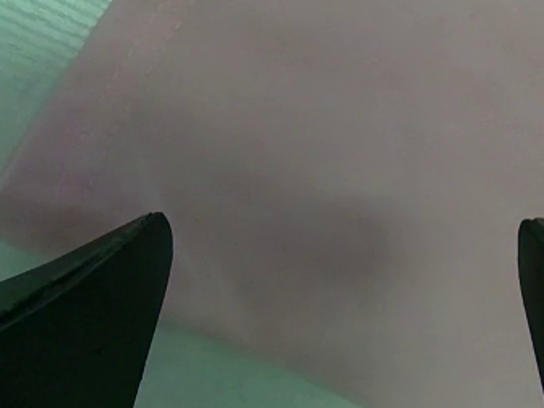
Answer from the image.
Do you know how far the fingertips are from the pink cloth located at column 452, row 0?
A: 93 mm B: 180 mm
A
